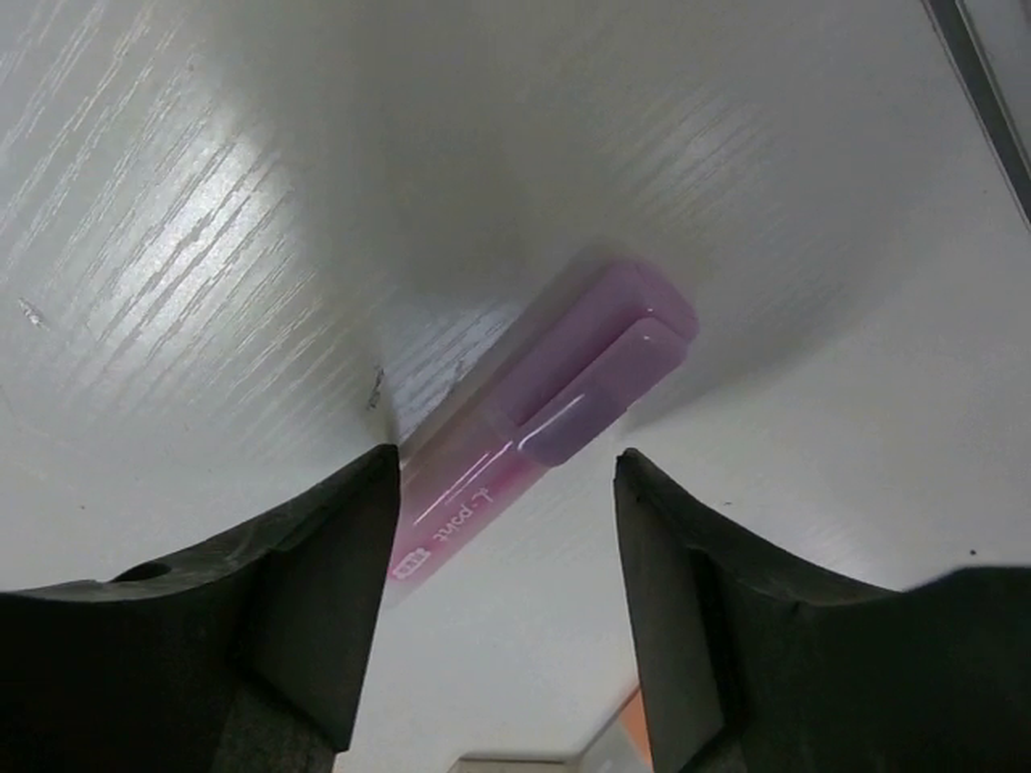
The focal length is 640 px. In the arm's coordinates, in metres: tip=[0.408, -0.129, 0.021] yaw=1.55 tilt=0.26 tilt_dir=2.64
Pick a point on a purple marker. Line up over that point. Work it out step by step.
Purple marker: pixel (540, 419)
Going straight down, the gripper lands at: (504, 463)
Gap right in the image ~ 0.007 m
Gap up in the image ~ 0.022 m
Image right, in the arm's axes = (cos(yaw), sin(yaw)) = (cos(1.55), sin(1.55)) = (0.021, 1.000)
Image up, in the arm's axes = (-sin(yaw), cos(yaw)) = (-1.000, 0.021)
Move = gap right * image right + gap up * image up = 0.007 * (0.021, 1.000) + 0.022 * (-1.000, 0.021) = (-0.022, 0.007) m
Target = tip + move = (0.408, -0.129) + (-0.022, 0.007) = (0.386, -0.122) m
Length of the move = sqrt((-0.022)**2 + 0.007**2) = 0.023 m
Lined up before moving (within 0.02 m)? 0.023 >= 0.02, so no
